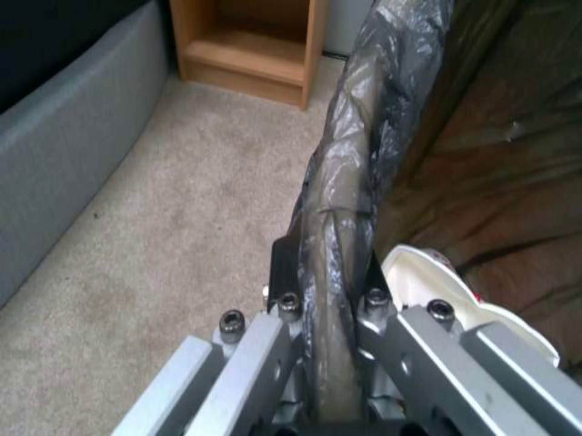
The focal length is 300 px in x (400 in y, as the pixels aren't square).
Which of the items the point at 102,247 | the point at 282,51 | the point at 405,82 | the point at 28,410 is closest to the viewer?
the point at 405,82

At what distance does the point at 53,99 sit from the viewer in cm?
52.1

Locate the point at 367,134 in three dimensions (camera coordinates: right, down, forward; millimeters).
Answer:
(31, -27, 124)

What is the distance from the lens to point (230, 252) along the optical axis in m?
0.627

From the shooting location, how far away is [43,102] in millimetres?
508

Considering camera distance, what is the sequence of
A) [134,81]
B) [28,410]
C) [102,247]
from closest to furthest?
[28,410], [102,247], [134,81]

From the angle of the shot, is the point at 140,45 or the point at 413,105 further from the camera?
the point at 140,45

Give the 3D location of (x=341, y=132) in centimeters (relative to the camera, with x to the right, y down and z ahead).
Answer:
(2.0, -2.8, 12.5)

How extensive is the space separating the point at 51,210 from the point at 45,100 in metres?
0.150

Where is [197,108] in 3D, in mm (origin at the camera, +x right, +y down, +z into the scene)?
(-285, -254, 891)

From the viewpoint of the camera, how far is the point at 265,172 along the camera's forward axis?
30.42 inches

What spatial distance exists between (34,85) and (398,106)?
0.633 metres

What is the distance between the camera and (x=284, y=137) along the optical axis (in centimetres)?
86.0

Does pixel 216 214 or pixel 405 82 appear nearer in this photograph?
pixel 405 82

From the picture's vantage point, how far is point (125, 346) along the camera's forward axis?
1.626ft

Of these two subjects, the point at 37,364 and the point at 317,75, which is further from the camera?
the point at 317,75

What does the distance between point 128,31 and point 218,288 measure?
49.7cm

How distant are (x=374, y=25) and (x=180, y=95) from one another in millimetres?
893

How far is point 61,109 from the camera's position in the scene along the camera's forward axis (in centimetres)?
53.3

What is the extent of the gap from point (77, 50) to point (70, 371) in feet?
1.467

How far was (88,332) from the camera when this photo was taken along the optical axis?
0.499 m

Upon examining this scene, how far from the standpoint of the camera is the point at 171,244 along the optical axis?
619mm

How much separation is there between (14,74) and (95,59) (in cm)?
15.4
